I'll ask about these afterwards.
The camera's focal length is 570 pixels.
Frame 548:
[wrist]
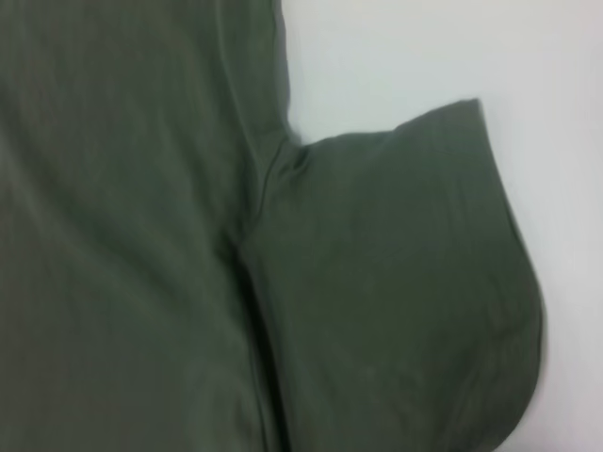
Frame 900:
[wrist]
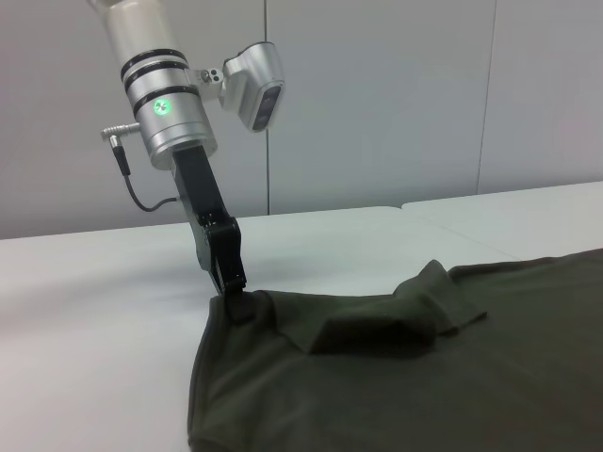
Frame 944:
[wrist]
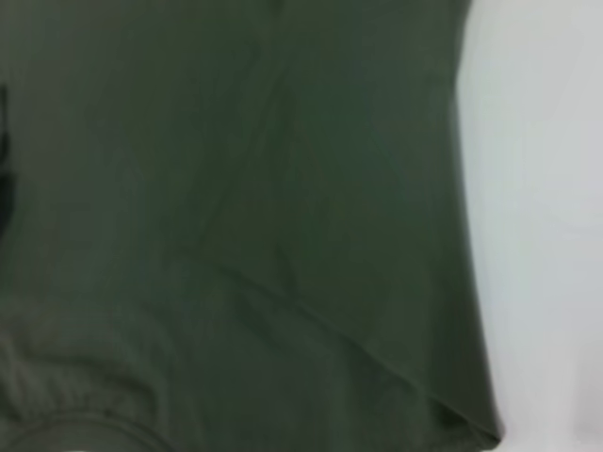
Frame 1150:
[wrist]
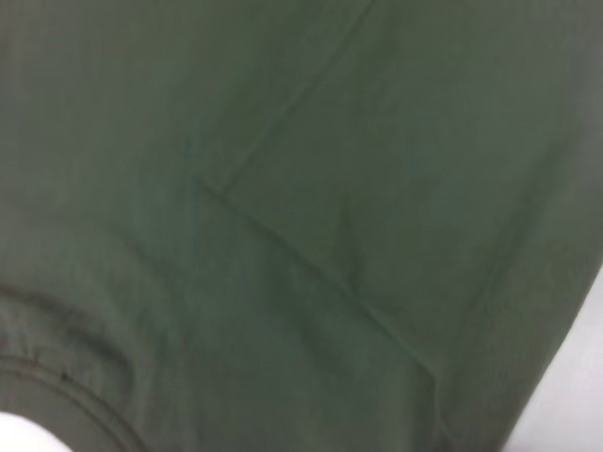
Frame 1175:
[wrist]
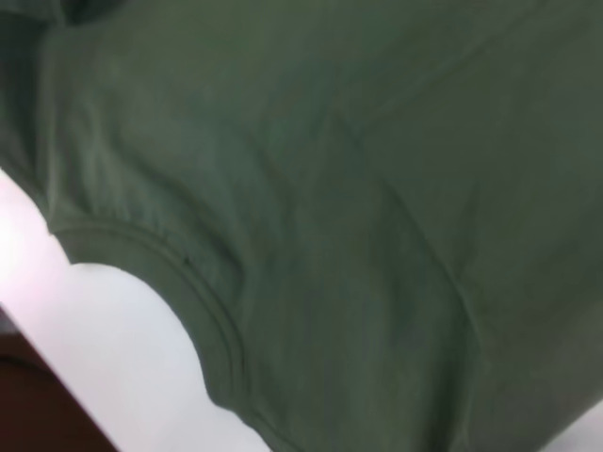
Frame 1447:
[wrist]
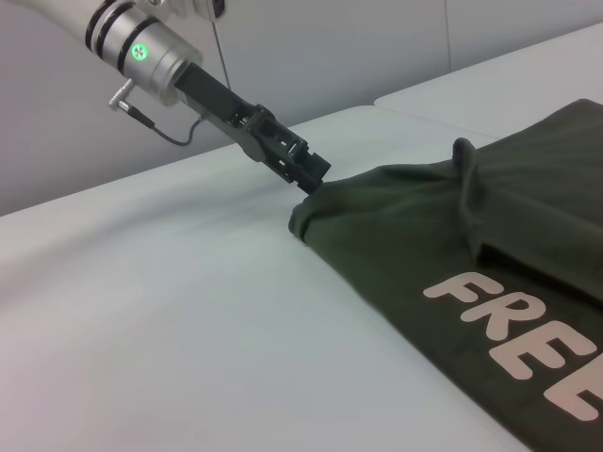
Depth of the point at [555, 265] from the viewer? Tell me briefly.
389 millimetres, roughly.

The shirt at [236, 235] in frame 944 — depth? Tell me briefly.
About 328 millimetres.

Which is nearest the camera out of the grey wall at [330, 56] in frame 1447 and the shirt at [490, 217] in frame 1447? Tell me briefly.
The shirt is the nearer one.

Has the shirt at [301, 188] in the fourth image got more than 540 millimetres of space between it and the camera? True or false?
false

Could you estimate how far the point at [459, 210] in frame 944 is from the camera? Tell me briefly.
About 267 millimetres from the camera.

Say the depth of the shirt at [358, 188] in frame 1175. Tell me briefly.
Approximately 251 millimetres.

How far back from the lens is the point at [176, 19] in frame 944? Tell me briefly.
388 millimetres.

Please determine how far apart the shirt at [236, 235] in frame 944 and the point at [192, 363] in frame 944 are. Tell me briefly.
Around 77 millimetres.

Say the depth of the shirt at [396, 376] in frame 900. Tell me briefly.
Roughly 407 millimetres from the viewpoint.

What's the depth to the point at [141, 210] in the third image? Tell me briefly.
Estimated at 371 millimetres.

